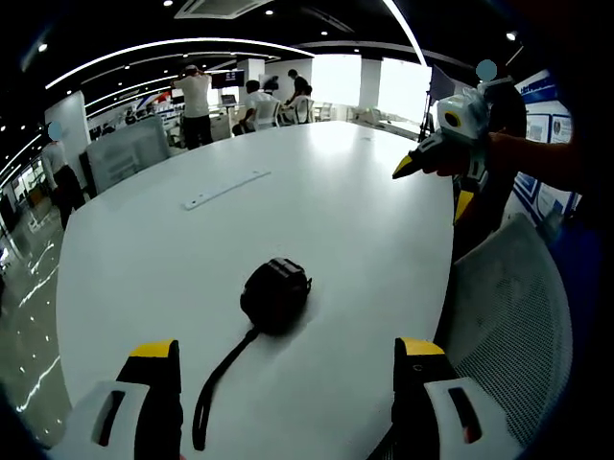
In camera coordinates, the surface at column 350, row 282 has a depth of 305 mm.
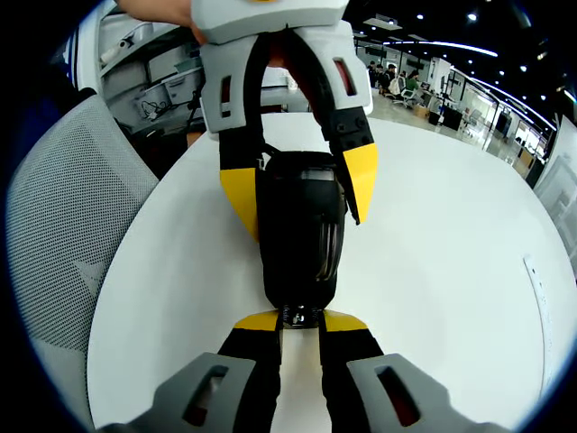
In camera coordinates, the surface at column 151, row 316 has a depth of 113 mm.
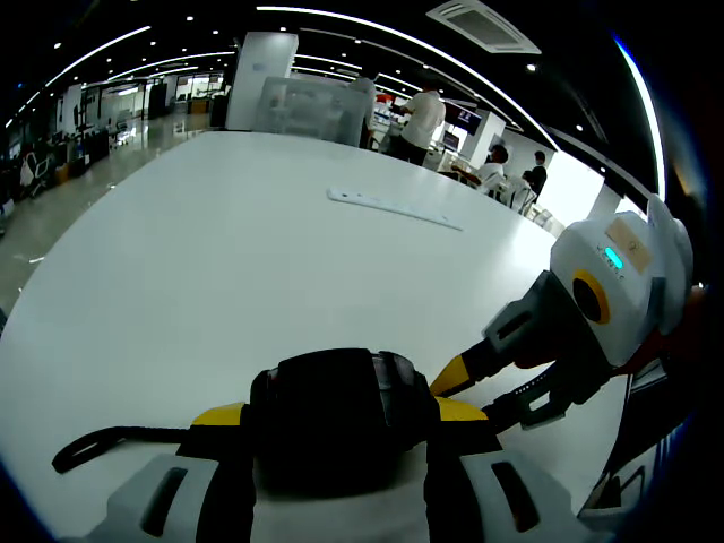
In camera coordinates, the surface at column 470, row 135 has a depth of 4243 mm.
